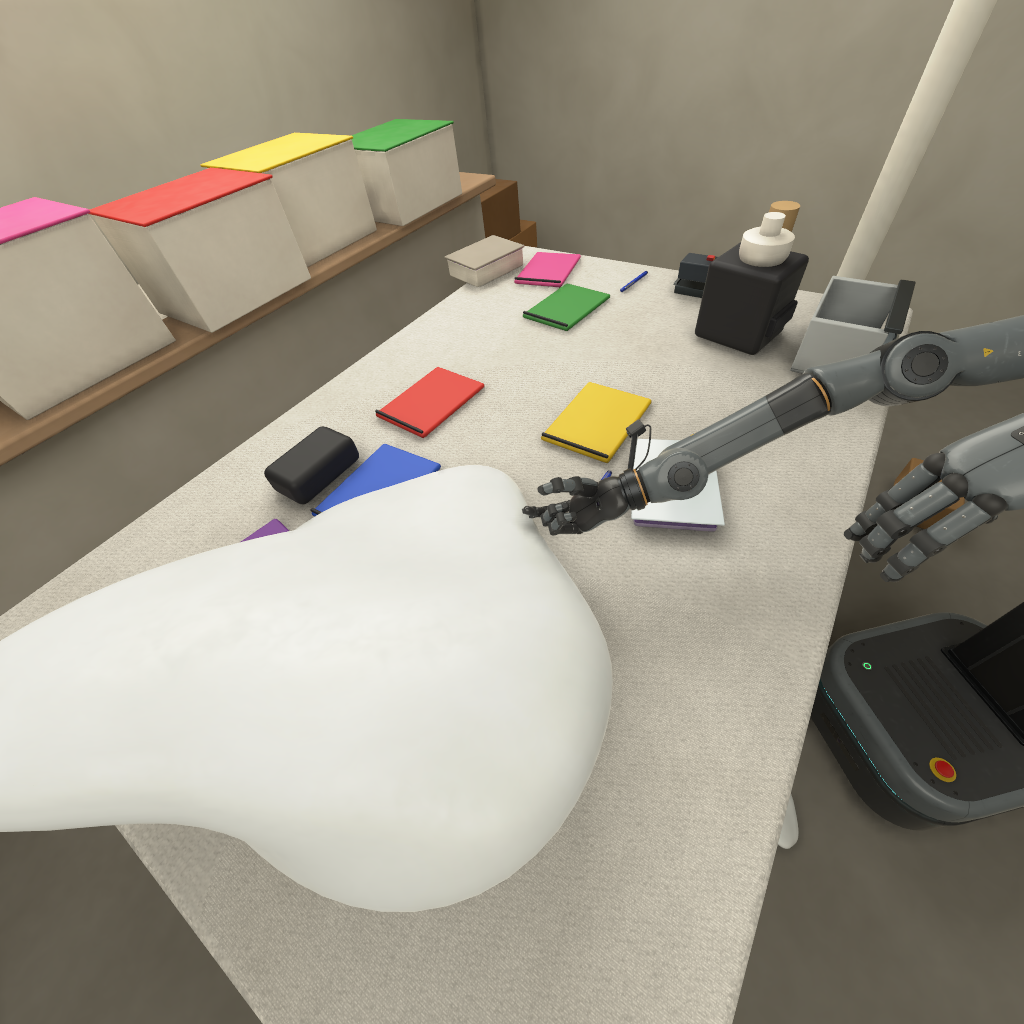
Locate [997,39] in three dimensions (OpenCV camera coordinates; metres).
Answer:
(1.772, -1.725, 1.703)

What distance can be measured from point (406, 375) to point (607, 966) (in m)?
1.239

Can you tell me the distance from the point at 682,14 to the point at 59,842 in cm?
384.3

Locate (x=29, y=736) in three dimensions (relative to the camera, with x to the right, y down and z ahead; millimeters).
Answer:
(-437, 203, 423)

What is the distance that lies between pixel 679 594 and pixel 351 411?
2.978 ft

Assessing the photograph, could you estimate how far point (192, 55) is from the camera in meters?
1.646

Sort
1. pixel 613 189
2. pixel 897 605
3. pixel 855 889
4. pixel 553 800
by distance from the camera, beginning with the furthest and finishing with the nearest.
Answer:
pixel 613 189 > pixel 897 605 > pixel 855 889 > pixel 553 800

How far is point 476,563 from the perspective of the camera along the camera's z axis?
2.173 ft

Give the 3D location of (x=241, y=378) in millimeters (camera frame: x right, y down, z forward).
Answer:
(-876, -433, 1512)

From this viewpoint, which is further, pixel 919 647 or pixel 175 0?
pixel 175 0

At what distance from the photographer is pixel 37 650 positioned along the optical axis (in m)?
0.492

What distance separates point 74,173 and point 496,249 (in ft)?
4.535

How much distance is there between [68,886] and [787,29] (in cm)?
388.2

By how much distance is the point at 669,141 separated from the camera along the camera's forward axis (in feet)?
8.024

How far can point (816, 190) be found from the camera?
225.7 cm

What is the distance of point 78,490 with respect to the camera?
4.127 ft

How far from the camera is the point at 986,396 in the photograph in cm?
211.0

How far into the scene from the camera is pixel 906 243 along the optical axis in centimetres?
220.8

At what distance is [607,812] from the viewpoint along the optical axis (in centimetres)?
59.9

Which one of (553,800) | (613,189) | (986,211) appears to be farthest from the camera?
(613,189)

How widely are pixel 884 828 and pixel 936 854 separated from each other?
10.6 centimetres

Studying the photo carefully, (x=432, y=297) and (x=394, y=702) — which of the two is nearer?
(x=394, y=702)

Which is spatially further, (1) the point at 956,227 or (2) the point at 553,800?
(1) the point at 956,227
